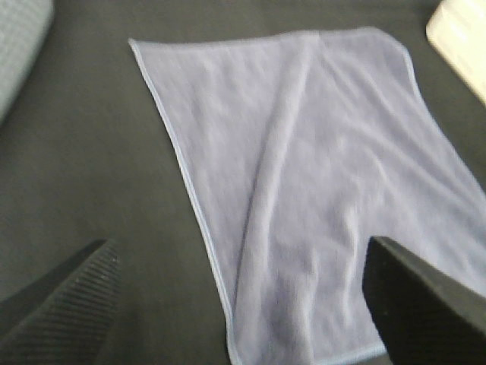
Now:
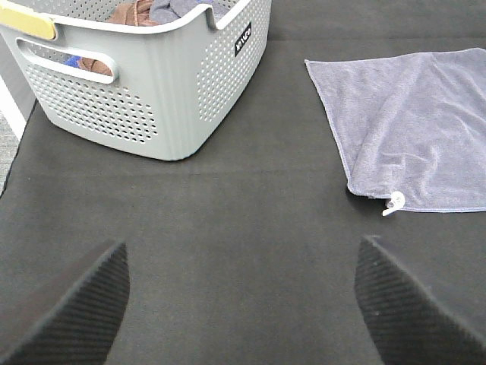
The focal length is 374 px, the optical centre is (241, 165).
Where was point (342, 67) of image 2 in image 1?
[196, 56]
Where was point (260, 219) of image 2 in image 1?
out of view
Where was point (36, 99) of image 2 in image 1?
out of view
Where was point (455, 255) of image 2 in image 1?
out of view
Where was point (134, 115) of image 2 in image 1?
out of view
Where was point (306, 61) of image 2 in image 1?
[132, 42]
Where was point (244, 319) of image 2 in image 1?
out of view
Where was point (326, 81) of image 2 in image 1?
[172, 87]
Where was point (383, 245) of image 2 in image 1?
on the gripper
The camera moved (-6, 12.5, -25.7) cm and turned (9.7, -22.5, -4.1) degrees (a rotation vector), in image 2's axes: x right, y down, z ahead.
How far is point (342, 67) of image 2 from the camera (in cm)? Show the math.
Match in image 1: (196, 56)
Lens distortion: small
Without the rotation = (196, 56) rotated by (-9.7, 22.5, 4.1) degrees = (351, 123)
Parallax in y = 123 - 67 = 56 px
Pixels from centre = 123 - 165 = -42 px
Depth = (focal length × move down - pixels from centre × move ahead) / parallax = (374 × 12.5 - (-42) × (-25.7)) / 56 = (4675 - 1079.4) / 56 = 3595.6 / 56 = 64.2 cm
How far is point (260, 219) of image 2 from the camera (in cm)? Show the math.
Match in image 1: out of view, so can't triangulate
Depth by eye ≈ 43.1 cm
